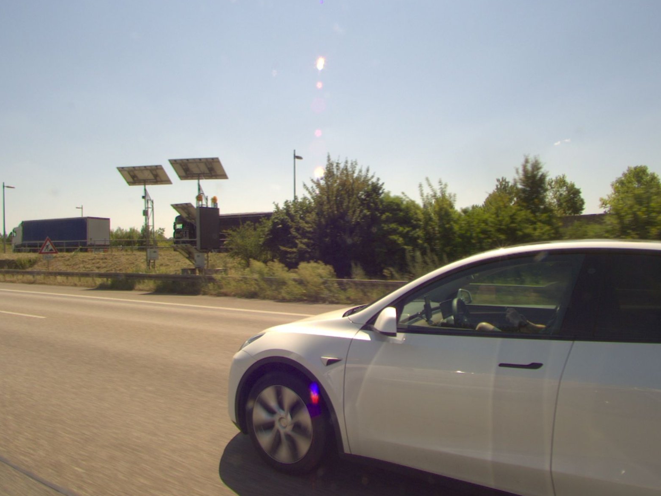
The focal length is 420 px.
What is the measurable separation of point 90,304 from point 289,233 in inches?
387

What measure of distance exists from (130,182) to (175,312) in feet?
51.1

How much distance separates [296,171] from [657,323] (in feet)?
81.9

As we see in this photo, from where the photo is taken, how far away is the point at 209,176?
2168cm

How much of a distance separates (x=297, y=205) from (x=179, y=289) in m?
7.38

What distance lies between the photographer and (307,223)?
71.6 ft

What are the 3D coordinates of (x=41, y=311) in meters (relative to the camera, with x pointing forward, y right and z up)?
(11.66, -8.34, -1.76)

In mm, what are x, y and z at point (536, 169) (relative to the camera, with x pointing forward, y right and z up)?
(18088, 8658, 3169)

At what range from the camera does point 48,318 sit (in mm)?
10312

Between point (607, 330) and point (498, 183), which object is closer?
point (607, 330)

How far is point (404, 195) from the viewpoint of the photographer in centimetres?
1880

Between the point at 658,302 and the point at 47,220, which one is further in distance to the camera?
the point at 47,220

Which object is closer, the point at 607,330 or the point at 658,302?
the point at 658,302

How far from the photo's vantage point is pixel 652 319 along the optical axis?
2.36 meters

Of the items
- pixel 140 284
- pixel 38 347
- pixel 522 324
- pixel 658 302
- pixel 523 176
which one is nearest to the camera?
pixel 658 302

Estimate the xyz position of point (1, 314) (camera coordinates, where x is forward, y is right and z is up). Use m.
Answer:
(11.02, -8.98, -1.74)

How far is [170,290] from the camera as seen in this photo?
18315 mm

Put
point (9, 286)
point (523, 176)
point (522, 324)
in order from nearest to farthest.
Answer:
1. point (522, 324)
2. point (523, 176)
3. point (9, 286)

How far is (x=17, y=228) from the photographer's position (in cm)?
5059

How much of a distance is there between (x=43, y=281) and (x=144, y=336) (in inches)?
820

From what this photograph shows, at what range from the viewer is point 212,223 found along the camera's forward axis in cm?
2101

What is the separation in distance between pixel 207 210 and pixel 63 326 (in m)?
12.0

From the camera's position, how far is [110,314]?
11208 millimetres
